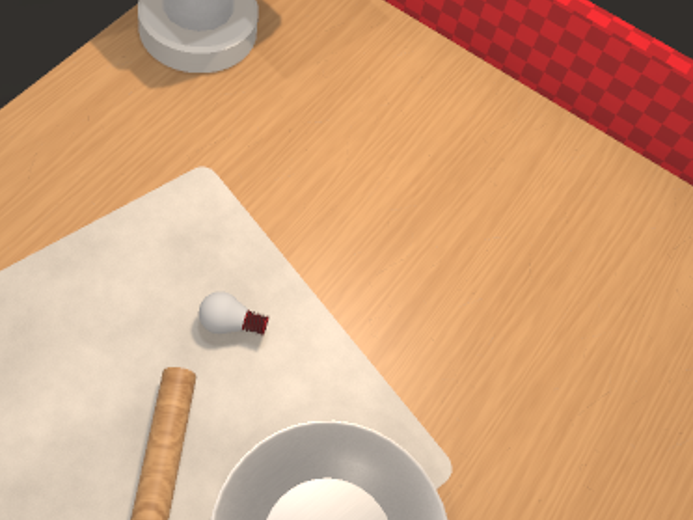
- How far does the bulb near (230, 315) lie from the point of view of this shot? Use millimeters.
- Roughly 689 millimetres.
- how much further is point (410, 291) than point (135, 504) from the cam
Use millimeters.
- Roughly 131 millimetres.
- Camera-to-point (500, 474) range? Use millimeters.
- Roughly 689 millimetres.
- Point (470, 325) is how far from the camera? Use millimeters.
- Roughly 746 millimetres.
